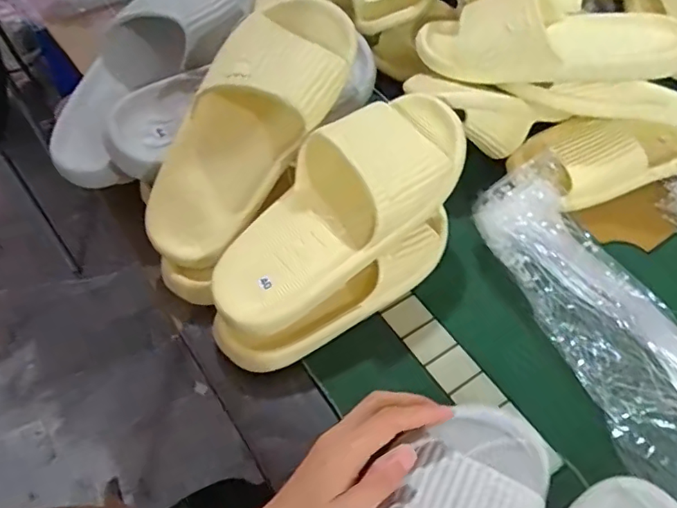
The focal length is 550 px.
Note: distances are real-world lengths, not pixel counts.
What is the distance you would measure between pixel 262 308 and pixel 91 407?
949 millimetres

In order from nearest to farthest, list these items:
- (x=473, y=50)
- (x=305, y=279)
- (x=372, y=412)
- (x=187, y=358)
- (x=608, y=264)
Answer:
(x=372, y=412), (x=305, y=279), (x=608, y=264), (x=473, y=50), (x=187, y=358)

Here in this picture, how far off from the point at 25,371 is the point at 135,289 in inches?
11.89

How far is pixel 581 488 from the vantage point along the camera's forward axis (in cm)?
41.1

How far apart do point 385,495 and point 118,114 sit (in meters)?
0.400

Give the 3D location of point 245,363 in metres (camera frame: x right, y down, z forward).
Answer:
(-0.075, 0.088, 0.446)

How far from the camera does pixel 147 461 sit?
1.161m

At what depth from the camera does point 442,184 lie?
45.6cm

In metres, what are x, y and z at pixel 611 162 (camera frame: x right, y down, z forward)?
(0.287, -0.095, 0.580)

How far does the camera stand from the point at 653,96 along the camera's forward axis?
59.5 centimetres

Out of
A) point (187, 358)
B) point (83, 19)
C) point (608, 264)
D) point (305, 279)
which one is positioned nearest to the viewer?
point (305, 279)

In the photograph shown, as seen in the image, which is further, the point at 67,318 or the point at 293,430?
the point at 67,318

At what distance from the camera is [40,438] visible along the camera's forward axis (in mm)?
1115

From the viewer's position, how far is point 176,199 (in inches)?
19.64

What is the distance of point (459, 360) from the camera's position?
47.5cm

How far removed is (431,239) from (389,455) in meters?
0.222

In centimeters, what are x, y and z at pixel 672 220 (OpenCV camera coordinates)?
(35.6, -3.6, 58.8)

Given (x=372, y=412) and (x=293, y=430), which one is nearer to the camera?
(x=372, y=412)

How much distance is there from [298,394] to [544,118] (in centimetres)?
41.5

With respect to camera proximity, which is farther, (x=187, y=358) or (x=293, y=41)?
(x=187, y=358)

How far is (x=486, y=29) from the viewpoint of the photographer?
0.580 metres

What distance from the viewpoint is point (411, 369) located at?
47.0 centimetres

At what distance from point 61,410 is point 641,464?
1.160 meters
